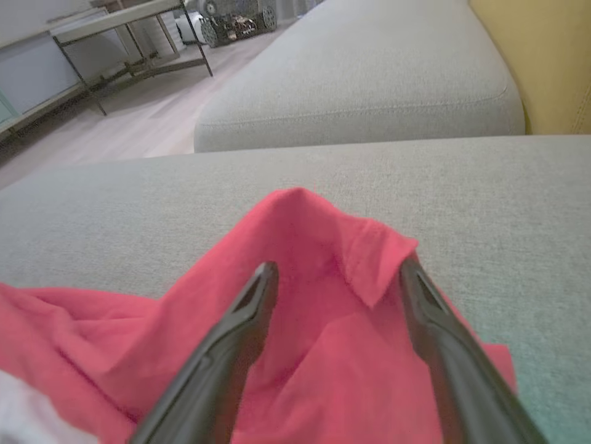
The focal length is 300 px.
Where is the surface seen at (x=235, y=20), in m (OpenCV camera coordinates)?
(-0.529, -1.804, 2.924)

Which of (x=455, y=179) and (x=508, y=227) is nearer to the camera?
(x=508, y=227)

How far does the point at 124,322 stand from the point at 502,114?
49.6 cm

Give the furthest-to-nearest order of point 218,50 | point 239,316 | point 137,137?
point 218,50 → point 137,137 → point 239,316

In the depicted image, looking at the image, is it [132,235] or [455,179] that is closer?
[455,179]

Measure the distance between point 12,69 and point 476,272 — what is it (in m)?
2.640

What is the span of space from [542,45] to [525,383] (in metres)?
0.489

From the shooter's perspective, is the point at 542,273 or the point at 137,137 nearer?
the point at 542,273

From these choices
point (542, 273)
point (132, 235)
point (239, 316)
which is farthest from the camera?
point (132, 235)

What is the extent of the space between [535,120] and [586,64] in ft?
0.353

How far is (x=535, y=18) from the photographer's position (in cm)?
41.2

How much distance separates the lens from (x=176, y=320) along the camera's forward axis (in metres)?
0.108

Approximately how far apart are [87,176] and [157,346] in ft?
1.233

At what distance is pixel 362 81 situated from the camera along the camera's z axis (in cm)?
48.1

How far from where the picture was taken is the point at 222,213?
0.250 metres

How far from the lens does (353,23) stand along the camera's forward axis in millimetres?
720

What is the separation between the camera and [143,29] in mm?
2781

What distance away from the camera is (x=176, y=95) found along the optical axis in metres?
2.038

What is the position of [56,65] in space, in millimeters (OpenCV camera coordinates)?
(-1533, -1004, 2166)

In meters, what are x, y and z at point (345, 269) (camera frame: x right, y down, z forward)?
(0.019, 0.018, 0.114)

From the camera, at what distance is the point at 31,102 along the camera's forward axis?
6.638 feet

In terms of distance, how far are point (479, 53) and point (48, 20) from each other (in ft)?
9.895

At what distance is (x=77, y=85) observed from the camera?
228.8 cm
